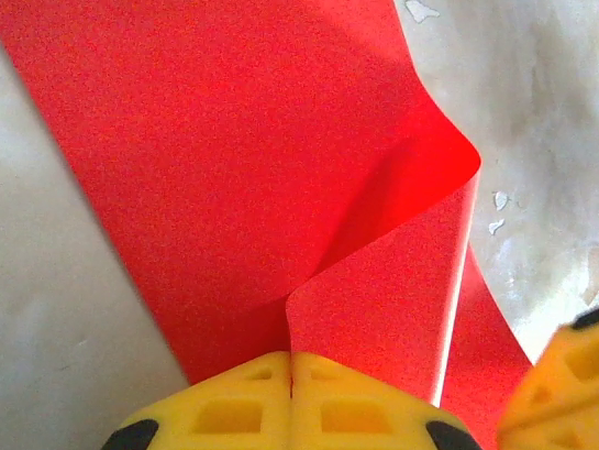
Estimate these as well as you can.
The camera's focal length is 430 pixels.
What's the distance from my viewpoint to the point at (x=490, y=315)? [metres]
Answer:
0.150 m
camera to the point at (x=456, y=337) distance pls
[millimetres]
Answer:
138 mm
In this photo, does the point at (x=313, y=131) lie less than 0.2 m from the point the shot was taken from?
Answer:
Yes
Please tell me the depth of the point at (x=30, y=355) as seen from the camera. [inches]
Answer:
2.6 in
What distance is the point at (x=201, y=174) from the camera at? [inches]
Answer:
3.4 in
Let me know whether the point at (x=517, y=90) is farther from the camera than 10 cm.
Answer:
Yes
